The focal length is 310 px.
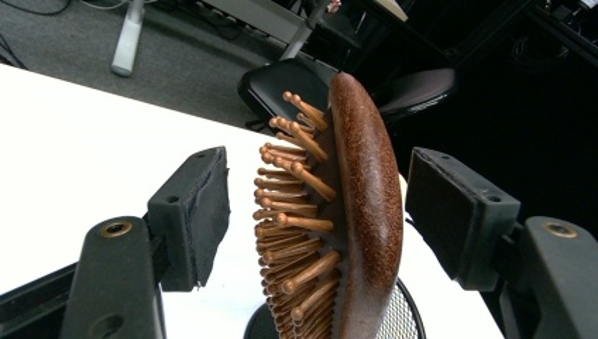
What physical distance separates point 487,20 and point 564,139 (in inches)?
18.68

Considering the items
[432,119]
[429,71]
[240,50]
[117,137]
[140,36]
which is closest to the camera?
[117,137]

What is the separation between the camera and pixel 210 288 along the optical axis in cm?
24.0

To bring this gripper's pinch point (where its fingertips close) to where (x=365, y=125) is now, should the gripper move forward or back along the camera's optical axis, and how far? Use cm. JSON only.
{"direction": "back", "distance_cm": 3.1}

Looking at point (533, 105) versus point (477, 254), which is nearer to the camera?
point (477, 254)

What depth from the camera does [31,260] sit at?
0.19 m

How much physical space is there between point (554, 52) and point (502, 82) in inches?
6.32

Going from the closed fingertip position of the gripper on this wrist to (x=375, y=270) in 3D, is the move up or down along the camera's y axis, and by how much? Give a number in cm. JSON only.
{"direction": "down", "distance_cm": 2.0}

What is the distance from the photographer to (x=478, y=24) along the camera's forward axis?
111.3 cm

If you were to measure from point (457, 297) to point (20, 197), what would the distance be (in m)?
0.49

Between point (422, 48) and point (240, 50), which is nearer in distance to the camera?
point (422, 48)

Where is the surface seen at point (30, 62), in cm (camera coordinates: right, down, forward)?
(-93.3, -37.0, 105.5)

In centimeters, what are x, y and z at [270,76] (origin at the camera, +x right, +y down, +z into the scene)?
(-9.0, -28.9, 95.5)

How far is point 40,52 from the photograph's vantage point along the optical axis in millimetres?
1095

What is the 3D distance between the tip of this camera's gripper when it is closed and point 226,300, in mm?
179

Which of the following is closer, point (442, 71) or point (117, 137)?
point (117, 137)

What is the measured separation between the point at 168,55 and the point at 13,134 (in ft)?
4.61

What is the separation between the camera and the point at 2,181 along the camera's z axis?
0.20 metres

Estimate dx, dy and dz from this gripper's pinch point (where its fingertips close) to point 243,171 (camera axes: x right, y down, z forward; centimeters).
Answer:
(-7.1, 0.0, 22.7)

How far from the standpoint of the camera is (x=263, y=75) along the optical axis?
0.94 metres

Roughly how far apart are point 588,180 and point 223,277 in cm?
113.2

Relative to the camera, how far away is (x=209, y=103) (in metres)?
1.43

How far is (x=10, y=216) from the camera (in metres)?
0.20

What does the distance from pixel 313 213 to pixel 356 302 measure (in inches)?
0.91

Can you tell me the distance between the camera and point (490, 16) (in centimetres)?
106.5

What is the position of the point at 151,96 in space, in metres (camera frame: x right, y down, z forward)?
(-0.611, -0.302, 1.264)

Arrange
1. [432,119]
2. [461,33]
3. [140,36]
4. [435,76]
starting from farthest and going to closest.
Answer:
1. [140,36]
2. [432,119]
3. [461,33]
4. [435,76]
